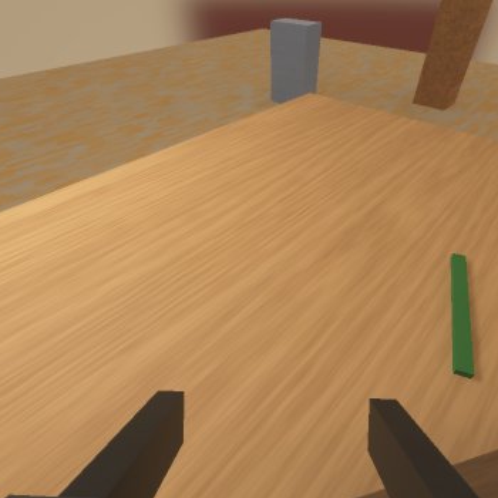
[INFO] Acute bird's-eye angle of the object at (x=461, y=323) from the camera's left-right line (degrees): 66 deg
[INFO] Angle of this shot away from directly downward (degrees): 49 deg
